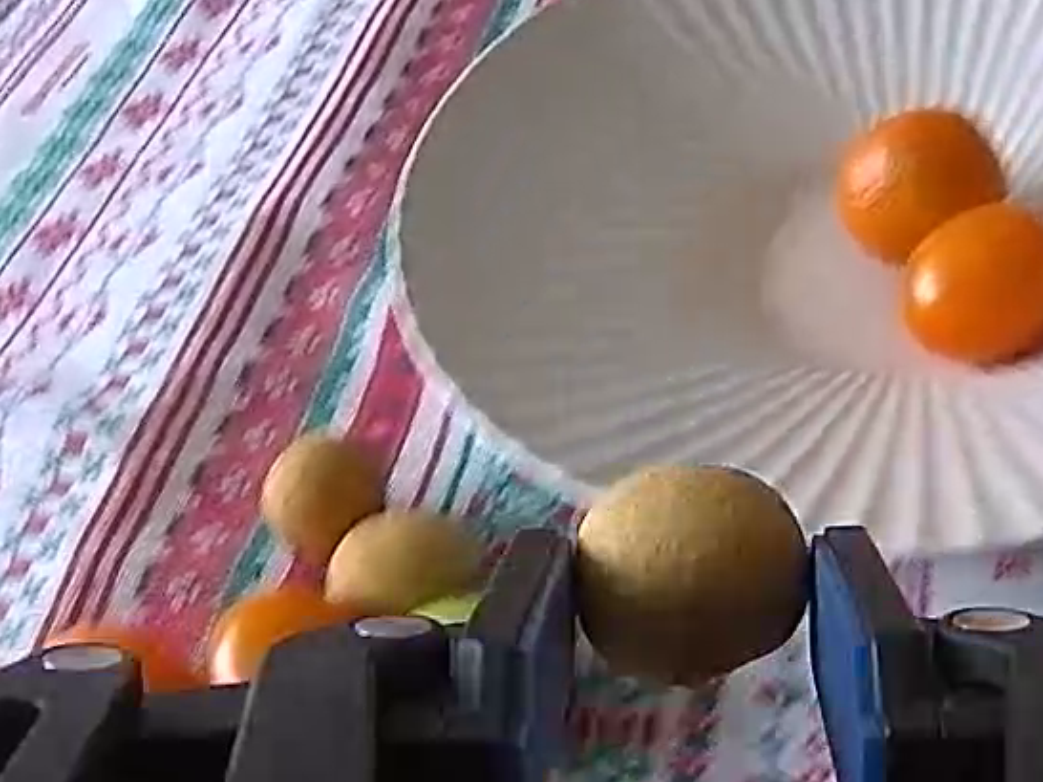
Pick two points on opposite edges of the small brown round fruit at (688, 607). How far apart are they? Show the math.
Physical size ~ 2.2 cm
Edge pixels: (682, 684), (700, 465)
Size in pixels = sqrt((700 - 682)**2 + (684 - 465)**2) = 220 px
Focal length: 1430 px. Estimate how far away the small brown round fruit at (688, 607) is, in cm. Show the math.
Distance from the camera = focal length * physical size / size in pixels = 1430 * 2.2 / 220 = 14.3 cm
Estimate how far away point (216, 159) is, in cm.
38.5
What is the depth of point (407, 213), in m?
0.297
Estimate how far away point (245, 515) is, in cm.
29.0
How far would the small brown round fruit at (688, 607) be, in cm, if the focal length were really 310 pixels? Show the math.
Distance from the camera = focal length * physical size / size in pixels = 310 * 2.2 / 220 = 3.1 cm
